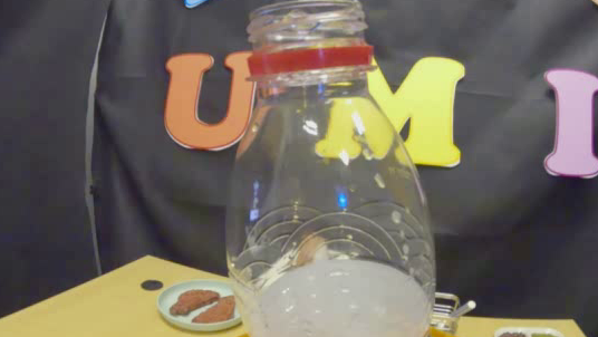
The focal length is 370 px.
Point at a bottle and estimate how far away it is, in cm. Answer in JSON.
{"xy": [326, 214], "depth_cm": 8.8}
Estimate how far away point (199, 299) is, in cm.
72.2
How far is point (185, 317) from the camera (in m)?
0.66
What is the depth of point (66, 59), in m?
0.88
